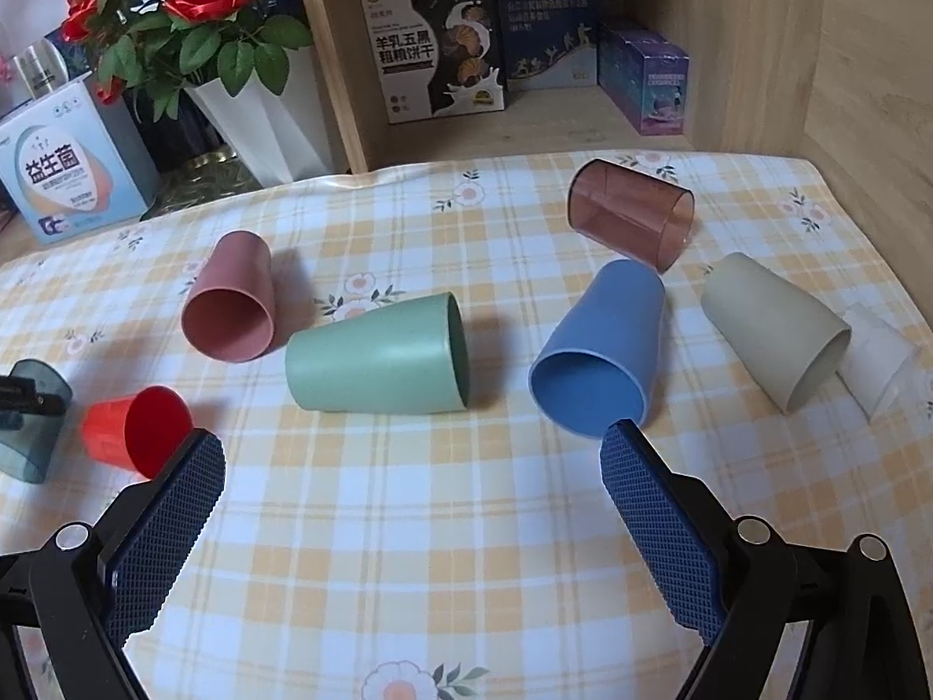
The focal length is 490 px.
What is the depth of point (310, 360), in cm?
28.6
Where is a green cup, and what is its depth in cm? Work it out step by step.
Pixel: (396, 360)
Endpoints: (369, 312), (384, 413)
Size in pixels = √((384 − 369)² + (413 − 312)²) = 102 px
Physical size ≈ 6.1 cm
Depth = focal length × physical size ÷ size in pixels = 490 × 6.1 ÷ 102 = 29.3 cm
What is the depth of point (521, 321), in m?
0.346
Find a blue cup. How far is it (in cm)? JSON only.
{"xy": [593, 377], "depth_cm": 28.5}
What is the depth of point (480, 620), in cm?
20.8
